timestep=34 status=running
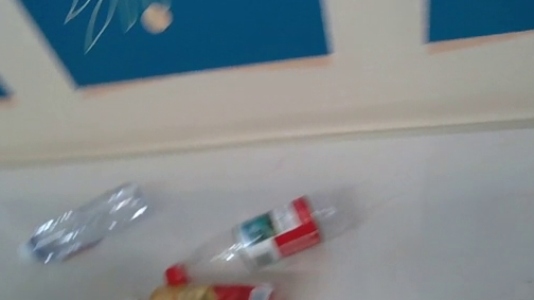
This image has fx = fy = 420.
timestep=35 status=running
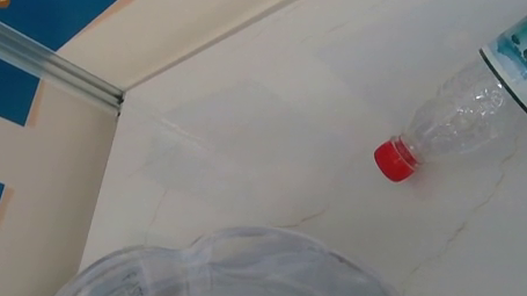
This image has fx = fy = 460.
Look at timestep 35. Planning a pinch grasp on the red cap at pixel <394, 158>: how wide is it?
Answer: Somewhere near 0.024 meters.
